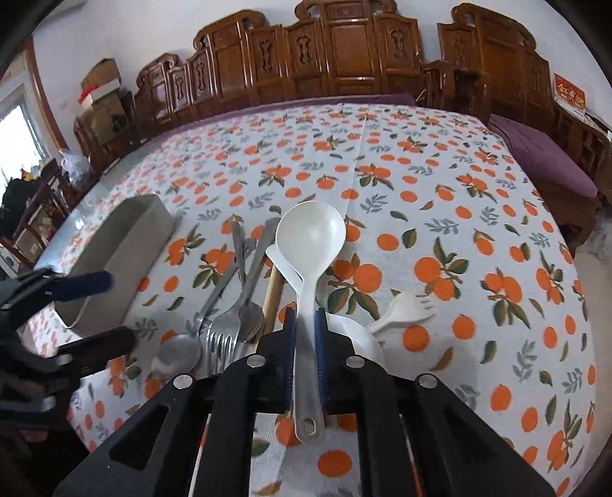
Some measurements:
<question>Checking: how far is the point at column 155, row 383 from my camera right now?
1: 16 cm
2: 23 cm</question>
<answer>1</answer>
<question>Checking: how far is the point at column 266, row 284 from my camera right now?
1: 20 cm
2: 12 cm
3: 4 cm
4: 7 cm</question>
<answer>1</answer>
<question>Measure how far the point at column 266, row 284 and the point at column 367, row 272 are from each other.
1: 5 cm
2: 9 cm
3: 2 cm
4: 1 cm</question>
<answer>2</answer>
